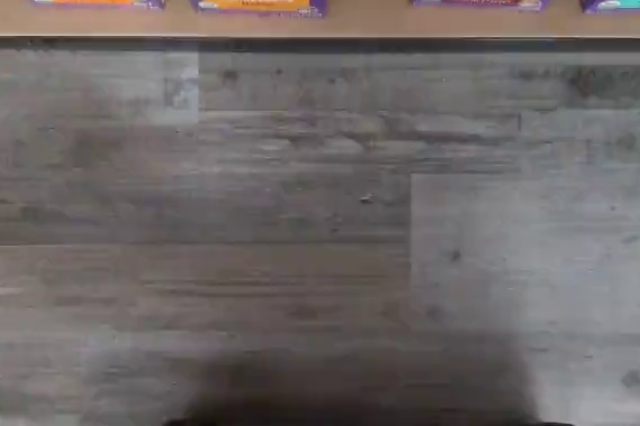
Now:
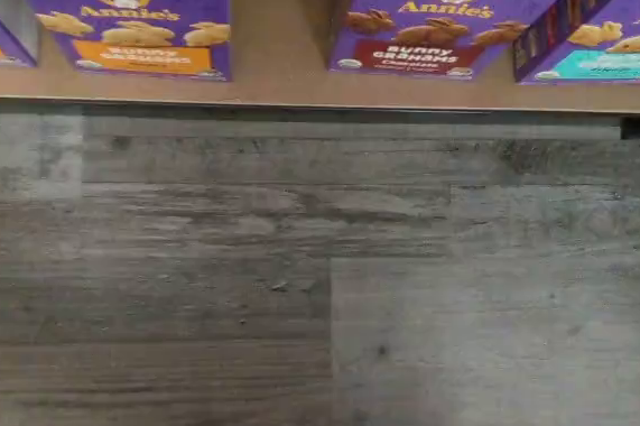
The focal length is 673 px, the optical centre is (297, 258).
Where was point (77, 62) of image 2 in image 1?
[200, 3]
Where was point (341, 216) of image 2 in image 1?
[420, 138]
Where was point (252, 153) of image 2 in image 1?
[342, 82]
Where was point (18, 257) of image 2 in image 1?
[149, 173]
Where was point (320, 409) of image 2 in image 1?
[399, 304]
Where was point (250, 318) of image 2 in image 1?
[340, 226]
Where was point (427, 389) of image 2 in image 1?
[495, 289]
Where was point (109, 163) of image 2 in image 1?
[221, 93]
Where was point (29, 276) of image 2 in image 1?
[159, 189]
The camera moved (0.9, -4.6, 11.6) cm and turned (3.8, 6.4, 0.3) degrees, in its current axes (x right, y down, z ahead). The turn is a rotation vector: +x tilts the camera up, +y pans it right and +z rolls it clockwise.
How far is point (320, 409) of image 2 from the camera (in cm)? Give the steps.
Match in image 1: (399, 304)
Lens distortion: small
With the camera's turn undone = (399, 304) rotated by (-3.8, -6.4, -0.3) degrees = (324, 348)
Parallax in y = 348 − 409 = -61 px
Pixels from centre = 348 − 258 = 90 px
Depth = (focal length × move down − pixels from centre × move ahead) ÷ parallax = (673 × (-4.6) − 90 × 11.6) ÷ (-61) = (-3095.8 − 1044) ÷ (-61) = -4139.8 ÷ (-61) = 67.9 cm
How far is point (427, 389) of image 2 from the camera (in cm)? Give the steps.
Match in image 1: (495, 289)
Lens distortion: small
With the camera's turn undone = (495, 289) rotated by (-3.8, -6.4, -0.3) degrees = (417, 332)
Parallax in y = 332 − 389 = -57 px
Pixels from centre = 332 − 258 = 74 px
Depth = (focal length × move down − pixels from centre × move ahead) ÷ parallax = (673 × (-4.6) − 74 × 11.6) ÷ (-57) = (-3095.8 − 858.4) ÷ (-57) = -3954.2 ÷ (-57) = 69.4 cm
